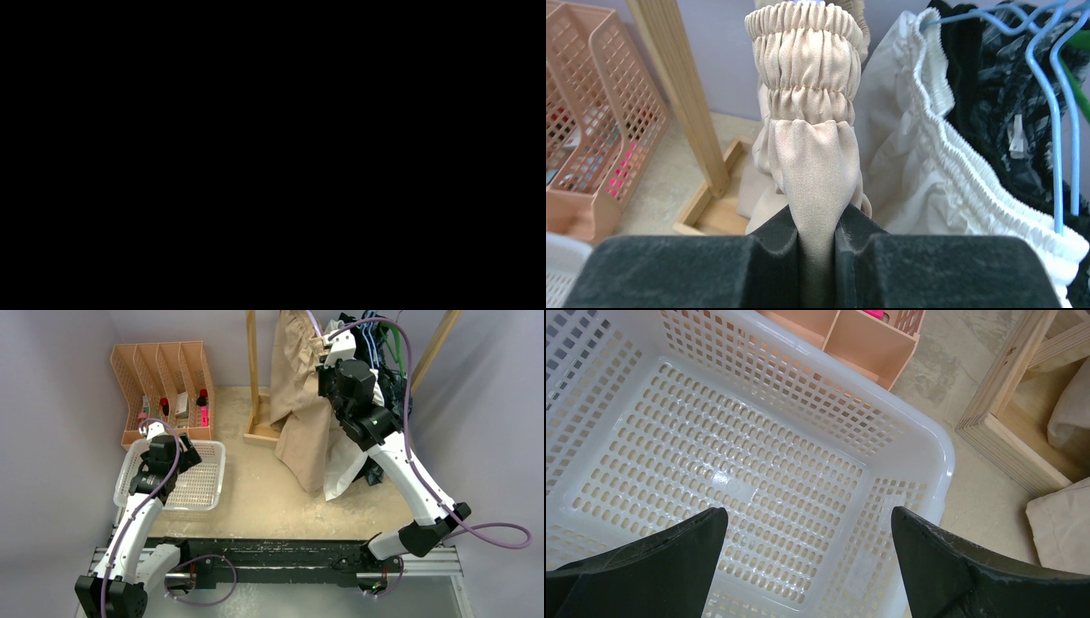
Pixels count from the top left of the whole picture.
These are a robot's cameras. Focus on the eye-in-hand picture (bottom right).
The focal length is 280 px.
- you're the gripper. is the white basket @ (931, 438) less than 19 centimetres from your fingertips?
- Yes
